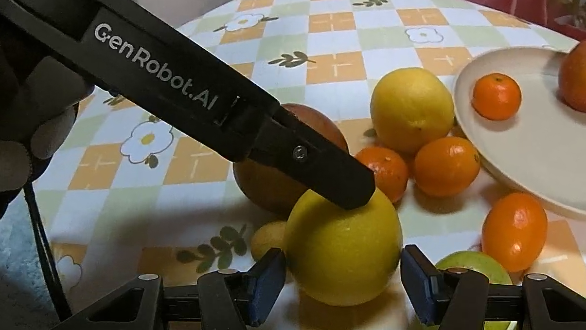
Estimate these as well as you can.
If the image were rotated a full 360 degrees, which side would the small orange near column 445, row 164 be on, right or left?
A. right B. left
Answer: A. right
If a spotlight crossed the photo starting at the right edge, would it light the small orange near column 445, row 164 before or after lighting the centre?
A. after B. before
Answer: B. before
